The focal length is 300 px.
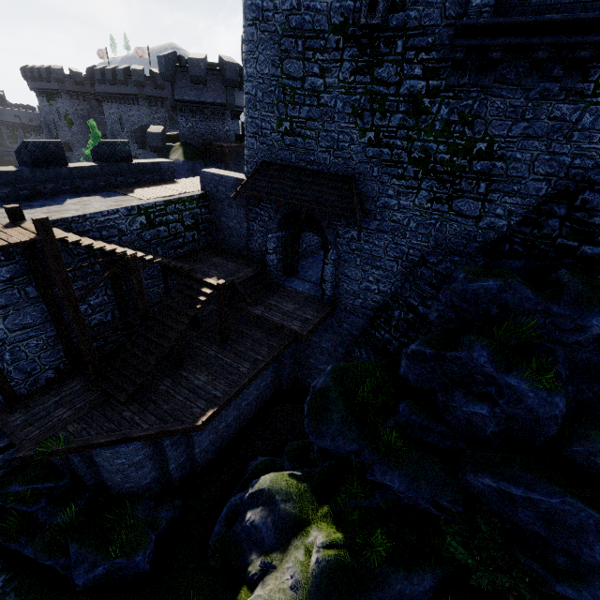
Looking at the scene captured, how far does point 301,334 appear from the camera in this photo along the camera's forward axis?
465 inches

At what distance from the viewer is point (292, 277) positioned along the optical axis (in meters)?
15.9

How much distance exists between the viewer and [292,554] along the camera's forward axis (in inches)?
357

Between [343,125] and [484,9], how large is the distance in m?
4.57

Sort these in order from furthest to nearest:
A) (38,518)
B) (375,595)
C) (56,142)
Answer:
(56,142)
(38,518)
(375,595)

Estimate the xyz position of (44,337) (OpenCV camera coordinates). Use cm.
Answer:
(-939, 140, 1103)

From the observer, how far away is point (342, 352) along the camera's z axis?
14992 mm

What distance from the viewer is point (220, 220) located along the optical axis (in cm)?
1567

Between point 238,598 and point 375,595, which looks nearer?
point 375,595

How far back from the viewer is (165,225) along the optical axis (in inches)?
546

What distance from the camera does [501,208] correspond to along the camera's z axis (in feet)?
30.8

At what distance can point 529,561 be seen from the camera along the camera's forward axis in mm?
7227

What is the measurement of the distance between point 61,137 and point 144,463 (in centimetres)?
6698

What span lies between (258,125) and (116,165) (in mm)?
7428

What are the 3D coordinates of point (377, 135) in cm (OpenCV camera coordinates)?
(267, -569, 1037)

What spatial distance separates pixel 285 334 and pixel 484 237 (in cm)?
961

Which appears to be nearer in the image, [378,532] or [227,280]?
[378,532]

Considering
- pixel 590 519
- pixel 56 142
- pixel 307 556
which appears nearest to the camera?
pixel 590 519

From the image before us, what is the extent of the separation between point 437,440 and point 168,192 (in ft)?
49.7

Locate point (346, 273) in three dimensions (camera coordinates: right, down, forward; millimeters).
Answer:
(2041, -1175, 13195)

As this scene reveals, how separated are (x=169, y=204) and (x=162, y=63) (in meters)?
21.0

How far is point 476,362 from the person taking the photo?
25.9 feet
